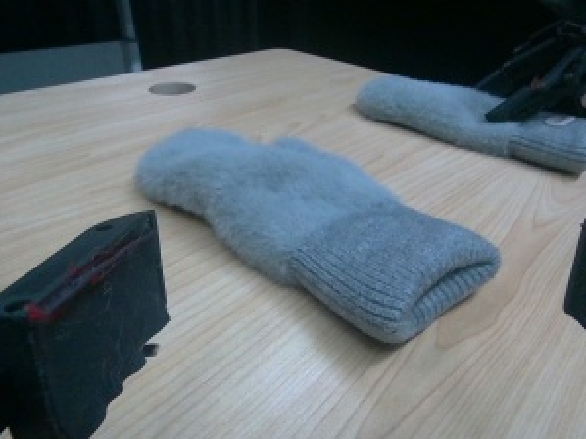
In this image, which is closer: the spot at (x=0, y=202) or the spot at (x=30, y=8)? the spot at (x=0, y=202)
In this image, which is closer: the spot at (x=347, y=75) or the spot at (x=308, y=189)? the spot at (x=308, y=189)
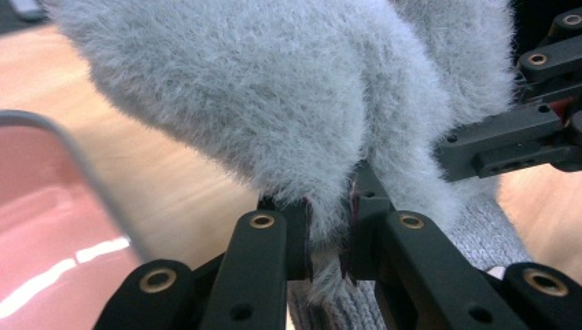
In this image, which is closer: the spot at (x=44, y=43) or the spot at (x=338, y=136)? the spot at (x=338, y=136)
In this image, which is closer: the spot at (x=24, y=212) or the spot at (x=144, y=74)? the spot at (x=144, y=74)
